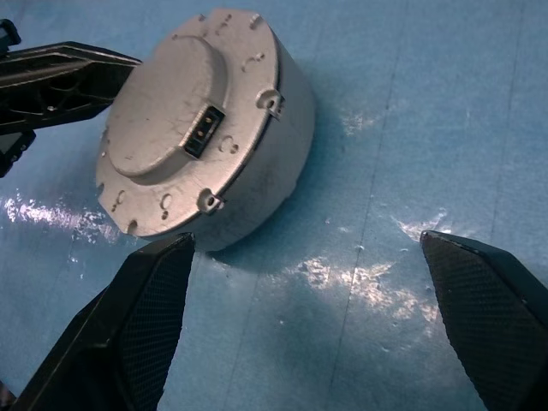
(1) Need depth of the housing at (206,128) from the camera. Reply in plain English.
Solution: The housing at (206,128) sits about 114 mm away.
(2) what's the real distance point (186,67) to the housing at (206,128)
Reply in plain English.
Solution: It's about 28 mm.
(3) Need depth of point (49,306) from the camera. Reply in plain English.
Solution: 224 mm, roughly.
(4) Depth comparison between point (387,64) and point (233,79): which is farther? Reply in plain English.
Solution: The more distant is point (387,64).
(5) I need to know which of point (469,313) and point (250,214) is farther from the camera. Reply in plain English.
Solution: Farther: point (250,214)
